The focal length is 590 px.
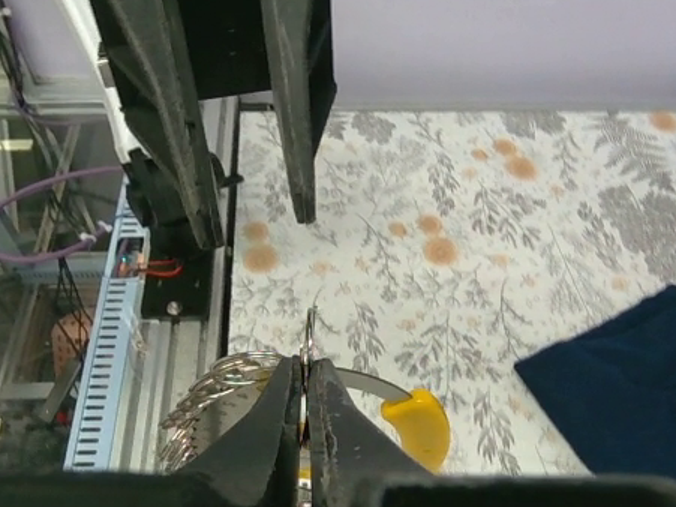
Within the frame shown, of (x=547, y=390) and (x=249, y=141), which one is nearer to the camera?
(x=547, y=390)

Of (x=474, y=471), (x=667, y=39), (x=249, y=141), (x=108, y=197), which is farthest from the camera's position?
(x=667, y=39)

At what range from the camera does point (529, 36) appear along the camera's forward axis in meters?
0.82

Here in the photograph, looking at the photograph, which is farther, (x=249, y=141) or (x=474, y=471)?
(x=249, y=141)

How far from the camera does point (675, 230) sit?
70.9 cm

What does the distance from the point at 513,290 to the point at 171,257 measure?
369 mm

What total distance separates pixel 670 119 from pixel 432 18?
0.36 meters

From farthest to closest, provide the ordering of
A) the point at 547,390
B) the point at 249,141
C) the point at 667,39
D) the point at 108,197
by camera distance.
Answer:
the point at 667,39 > the point at 249,141 > the point at 108,197 > the point at 547,390

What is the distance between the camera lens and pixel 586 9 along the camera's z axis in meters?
0.80

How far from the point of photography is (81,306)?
602 mm

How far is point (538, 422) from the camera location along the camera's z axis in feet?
1.79

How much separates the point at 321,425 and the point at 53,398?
20.59 inches

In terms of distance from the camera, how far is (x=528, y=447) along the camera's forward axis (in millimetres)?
531

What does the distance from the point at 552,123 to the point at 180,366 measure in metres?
0.58

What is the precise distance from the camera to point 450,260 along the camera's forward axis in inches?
26.02

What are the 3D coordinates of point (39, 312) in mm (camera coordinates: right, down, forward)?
(-311, 62, 594)

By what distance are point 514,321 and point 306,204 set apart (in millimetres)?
503

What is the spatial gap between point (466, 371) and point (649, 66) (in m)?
0.58

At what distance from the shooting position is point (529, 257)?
2.199ft

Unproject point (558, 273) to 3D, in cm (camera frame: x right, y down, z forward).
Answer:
(24.2, 2.3, 65.7)

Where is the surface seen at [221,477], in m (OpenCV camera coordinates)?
(-0.015, 0.029, 0.073)

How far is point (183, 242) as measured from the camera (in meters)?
0.61
